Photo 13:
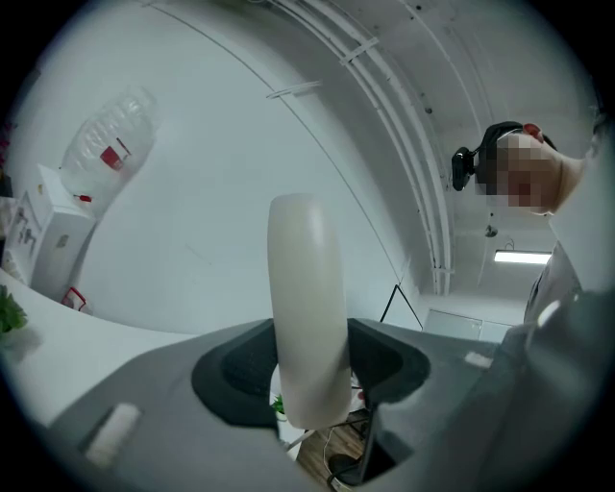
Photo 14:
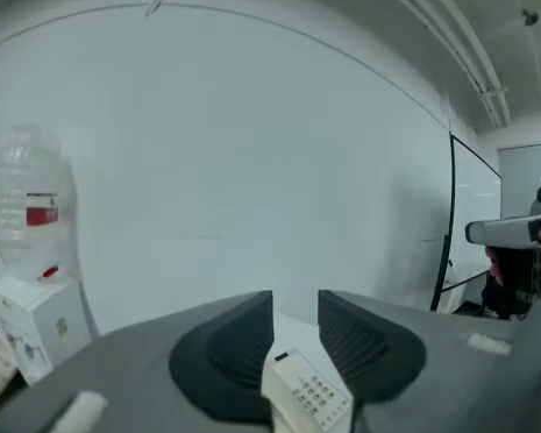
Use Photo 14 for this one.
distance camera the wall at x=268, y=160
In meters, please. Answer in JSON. {"answer_m": 0.67}
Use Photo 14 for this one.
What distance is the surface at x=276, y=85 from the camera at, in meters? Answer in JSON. {"answer_m": 0.65}
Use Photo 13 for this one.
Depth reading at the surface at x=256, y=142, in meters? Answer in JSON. {"answer_m": 0.69}
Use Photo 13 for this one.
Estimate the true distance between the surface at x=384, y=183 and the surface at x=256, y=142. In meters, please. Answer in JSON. {"answer_m": 1.48}
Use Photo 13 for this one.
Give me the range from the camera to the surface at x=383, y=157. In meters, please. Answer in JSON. {"answer_m": 1.56}
